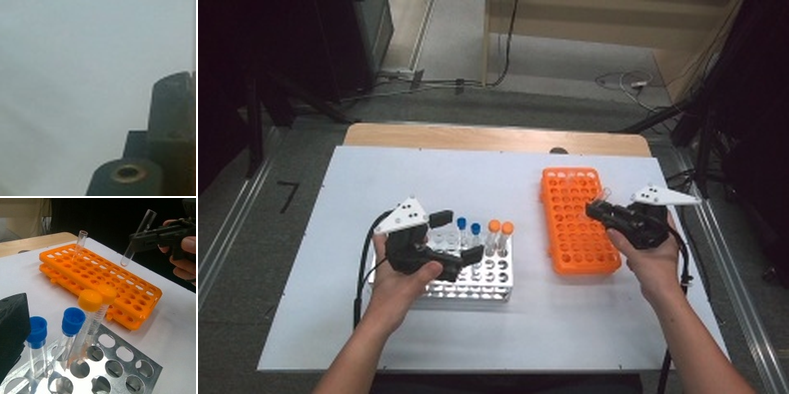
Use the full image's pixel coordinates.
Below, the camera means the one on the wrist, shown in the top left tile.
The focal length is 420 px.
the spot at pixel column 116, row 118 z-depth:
29.7 cm
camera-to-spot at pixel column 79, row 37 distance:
37.8 cm
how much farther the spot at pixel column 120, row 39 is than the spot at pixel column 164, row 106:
27.4 cm
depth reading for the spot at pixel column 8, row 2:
45.0 cm
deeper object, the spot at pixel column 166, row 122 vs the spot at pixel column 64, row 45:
The spot at pixel column 64, row 45
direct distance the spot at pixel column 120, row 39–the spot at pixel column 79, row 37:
3.7 cm
